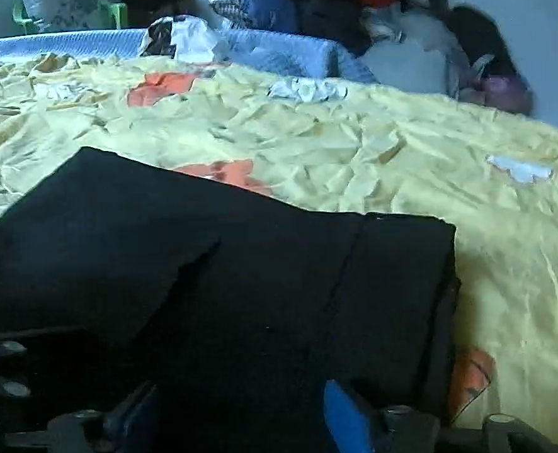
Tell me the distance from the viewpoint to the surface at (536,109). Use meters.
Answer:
~1.97 meters
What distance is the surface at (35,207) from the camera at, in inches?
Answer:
~10 inches
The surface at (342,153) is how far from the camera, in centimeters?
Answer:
~39 centimeters
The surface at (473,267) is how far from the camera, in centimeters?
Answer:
~25 centimeters
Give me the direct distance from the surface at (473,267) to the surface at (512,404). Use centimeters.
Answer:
~10 centimeters
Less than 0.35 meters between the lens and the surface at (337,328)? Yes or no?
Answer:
yes
